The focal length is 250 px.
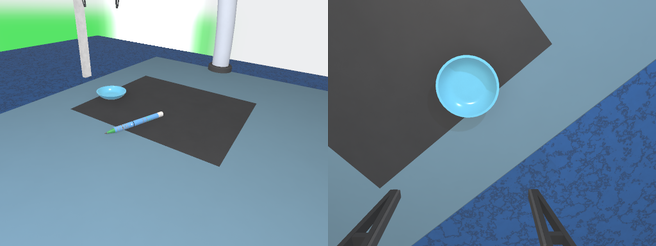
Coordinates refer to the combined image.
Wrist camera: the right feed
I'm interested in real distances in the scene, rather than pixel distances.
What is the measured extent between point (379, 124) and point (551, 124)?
9.22 inches

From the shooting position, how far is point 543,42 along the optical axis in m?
0.312

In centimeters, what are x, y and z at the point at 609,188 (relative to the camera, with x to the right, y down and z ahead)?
(68.5, 38.4, 147.6)

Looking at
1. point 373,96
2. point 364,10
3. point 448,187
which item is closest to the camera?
point 364,10

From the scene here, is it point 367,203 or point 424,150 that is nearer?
point 424,150

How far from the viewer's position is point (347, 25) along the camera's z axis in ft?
0.977

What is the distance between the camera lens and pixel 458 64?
0.309 m

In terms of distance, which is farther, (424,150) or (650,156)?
(650,156)

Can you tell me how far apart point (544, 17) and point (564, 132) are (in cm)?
110.1

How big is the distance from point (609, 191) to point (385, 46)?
4.967 feet

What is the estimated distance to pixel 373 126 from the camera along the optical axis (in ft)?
1.126

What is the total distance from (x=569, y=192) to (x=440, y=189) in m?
1.253

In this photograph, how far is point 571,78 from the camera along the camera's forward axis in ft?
1.079

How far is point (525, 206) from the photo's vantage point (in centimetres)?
150.2

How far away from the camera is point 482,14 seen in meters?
0.299

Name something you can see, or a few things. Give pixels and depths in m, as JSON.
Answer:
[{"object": "bowl", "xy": [467, 86], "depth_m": 0.324}]

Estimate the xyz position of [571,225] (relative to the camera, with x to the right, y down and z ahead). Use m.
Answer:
(0.489, 0.634, 1.563)

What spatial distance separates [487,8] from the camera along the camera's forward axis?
0.297 metres
